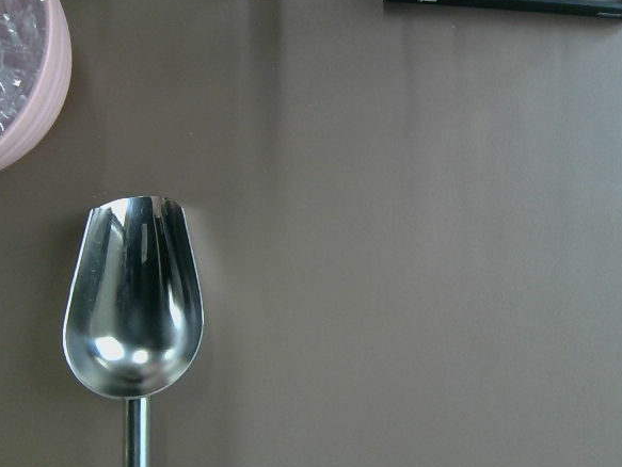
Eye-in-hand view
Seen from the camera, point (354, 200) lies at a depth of 0.390 metres.
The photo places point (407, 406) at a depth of 0.387 metres.
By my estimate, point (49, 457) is 0.384 metres from the camera.
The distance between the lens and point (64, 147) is 0.390 metres.
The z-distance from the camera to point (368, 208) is 0.390 metres.
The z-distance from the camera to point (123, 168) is 0.390 metres.
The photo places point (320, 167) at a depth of 0.391 metres.
